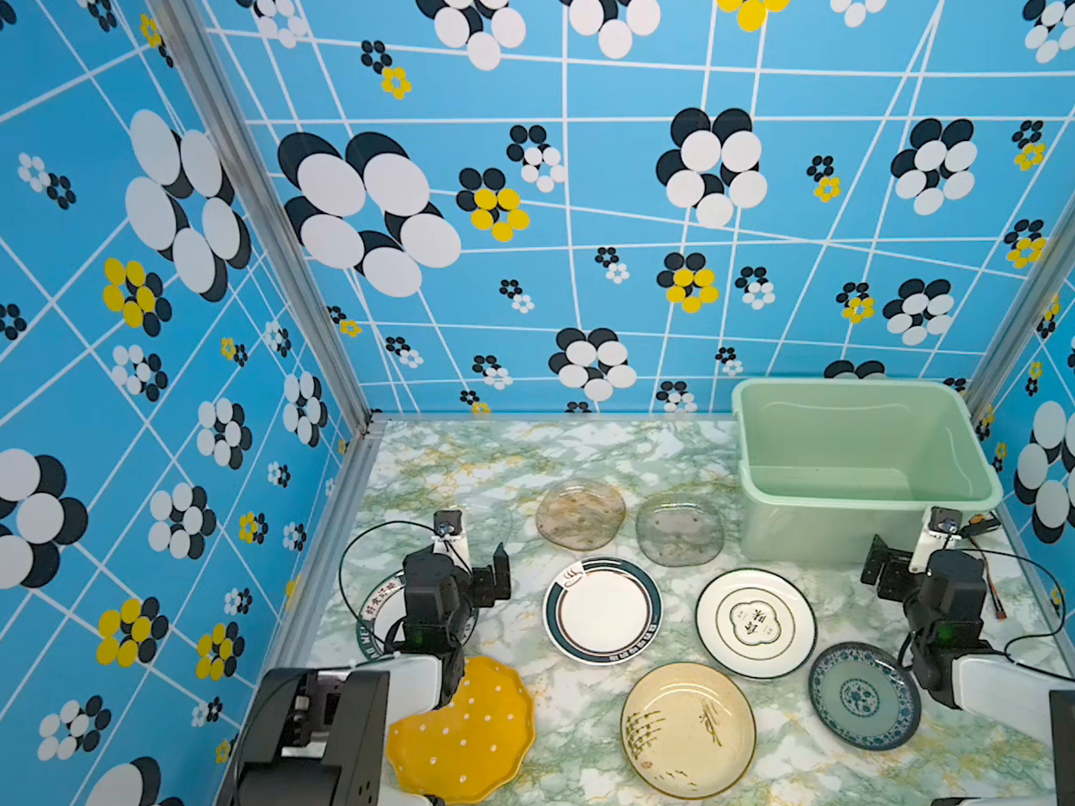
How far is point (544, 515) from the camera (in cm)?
107.2
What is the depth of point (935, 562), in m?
0.721
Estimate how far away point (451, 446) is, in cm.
118.6
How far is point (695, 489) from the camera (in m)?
1.123
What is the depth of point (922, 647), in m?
0.713
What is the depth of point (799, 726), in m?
0.861
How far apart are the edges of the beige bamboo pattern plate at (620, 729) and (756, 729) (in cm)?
17.9
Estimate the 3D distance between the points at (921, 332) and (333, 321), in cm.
102.9
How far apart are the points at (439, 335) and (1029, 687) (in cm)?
99.7
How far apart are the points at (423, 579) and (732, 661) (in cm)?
45.5
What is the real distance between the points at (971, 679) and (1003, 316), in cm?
72.3
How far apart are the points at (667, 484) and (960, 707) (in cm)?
59.2
